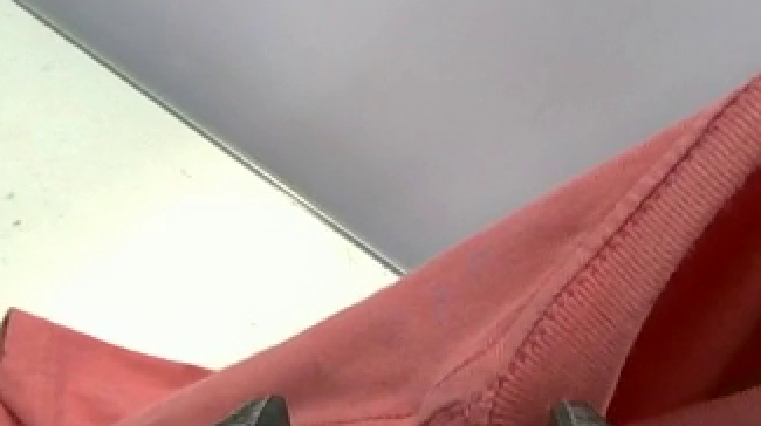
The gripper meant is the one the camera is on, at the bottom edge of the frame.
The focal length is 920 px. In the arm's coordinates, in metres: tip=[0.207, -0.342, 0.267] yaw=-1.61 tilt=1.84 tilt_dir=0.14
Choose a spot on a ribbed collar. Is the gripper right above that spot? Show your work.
Ribbed collar: pixel (654, 249)
Going straight down, the gripper lands: below the picture
Offset right in the picture ≈ 0.019 m
Offset up in the picture ≈ 0.013 m
Picture right, in the arm's axes = (cos(yaw), sin(yaw)) = (cos(-1.61), sin(-1.61)) = (-0.039, -0.999)
Picture up, in the arm's axes = (-sin(yaw), cos(yaw)) = (0.999, -0.039)
Move = offset right · picture right + offset up · picture up = 0.019 · (-0.039, -0.999) + 0.013 · (0.999, -0.039) = (0.012, -0.019) m
New position = tip + move = (0.207, -0.342) + (0.012, -0.019) = (0.219, -0.361) m
Distance to move = √(0.012² + (-0.019)²) = 0.022 m
Lined up (within 0.02 m)? 0.022 ≥ 0.02, so no
